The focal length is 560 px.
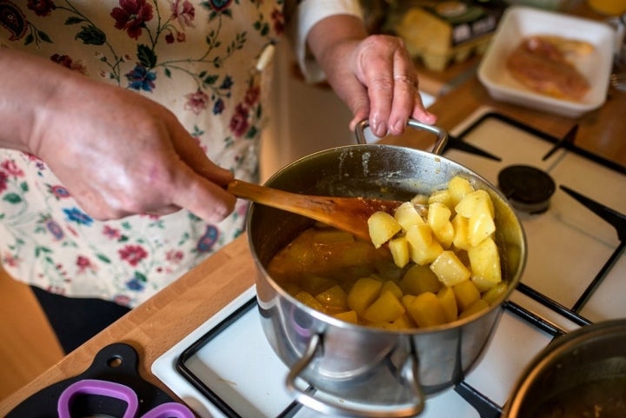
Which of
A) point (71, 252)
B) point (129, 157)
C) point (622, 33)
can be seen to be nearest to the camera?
point (129, 157)

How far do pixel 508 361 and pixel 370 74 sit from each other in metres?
0.38

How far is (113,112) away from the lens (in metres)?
0.42

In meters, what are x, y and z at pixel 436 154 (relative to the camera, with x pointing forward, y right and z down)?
(0.61, 0.13, -0.06)

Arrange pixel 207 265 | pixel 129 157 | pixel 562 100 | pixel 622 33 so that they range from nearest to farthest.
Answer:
pixel 129 157, pixel 207 265, pixel 562 100, pixel 622 33

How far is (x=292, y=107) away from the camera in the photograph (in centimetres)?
149

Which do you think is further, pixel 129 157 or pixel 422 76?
pixel 422 76

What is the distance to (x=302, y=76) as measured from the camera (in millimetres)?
1372

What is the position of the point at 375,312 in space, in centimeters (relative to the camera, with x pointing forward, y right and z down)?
(53, 6, 10)

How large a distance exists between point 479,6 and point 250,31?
0.77 m

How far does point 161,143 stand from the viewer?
43 centimetres

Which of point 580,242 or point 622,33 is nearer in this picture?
point 580,242

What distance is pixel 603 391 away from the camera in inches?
21.4

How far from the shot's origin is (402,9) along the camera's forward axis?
132 cm

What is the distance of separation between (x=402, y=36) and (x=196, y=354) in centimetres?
93

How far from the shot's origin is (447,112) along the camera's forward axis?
3.34 ft

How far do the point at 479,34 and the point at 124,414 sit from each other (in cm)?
108

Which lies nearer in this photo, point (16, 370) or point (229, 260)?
point (229, 260)

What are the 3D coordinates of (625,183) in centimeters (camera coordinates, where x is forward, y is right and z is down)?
(87, 49, -4)

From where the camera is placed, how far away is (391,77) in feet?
2.30

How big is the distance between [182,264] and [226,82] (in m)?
0.31

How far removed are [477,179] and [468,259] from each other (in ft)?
0.28

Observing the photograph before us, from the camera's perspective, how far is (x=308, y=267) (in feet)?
2.02
